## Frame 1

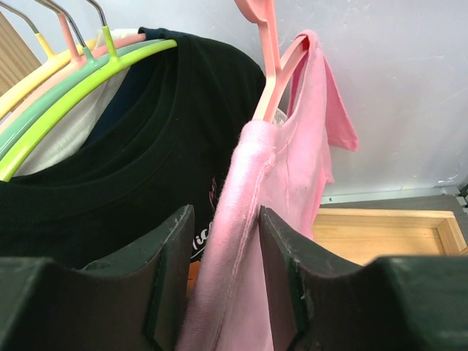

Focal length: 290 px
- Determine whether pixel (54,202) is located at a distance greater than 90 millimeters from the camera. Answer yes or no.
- yes
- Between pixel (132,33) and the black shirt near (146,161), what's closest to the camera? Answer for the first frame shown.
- the black shirt near (146,161)
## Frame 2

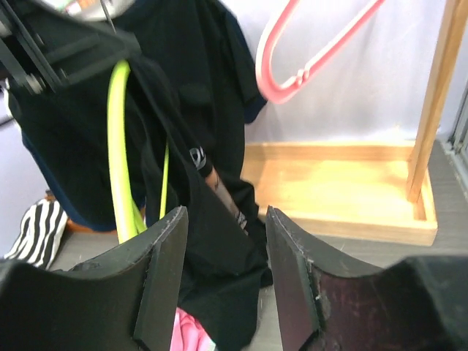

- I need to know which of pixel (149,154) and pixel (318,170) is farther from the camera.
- pixel (318,170)
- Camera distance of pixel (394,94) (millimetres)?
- 669 millimeters
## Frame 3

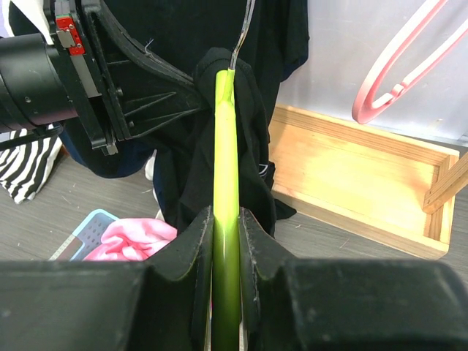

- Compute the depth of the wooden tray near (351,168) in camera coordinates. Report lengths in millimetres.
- 635 millimeters
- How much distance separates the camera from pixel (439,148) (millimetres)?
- 592 millimeters
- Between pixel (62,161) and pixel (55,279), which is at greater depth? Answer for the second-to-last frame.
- pixel (62,161)
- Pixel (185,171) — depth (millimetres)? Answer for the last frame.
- 475 millimeters
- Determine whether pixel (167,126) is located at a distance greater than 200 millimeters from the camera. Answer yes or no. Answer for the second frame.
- yes
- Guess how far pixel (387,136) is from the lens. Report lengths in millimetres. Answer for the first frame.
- 544 millimeters
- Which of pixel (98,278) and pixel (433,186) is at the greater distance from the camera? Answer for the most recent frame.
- pixel (433,186)
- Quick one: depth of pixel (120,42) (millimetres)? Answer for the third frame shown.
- 177 millimeters
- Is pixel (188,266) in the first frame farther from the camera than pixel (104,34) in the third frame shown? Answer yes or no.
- no
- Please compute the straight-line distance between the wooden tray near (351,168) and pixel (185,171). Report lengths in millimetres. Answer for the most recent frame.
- 377 millimeters
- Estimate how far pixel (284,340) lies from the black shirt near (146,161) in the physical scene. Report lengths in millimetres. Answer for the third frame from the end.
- 167 millimeters
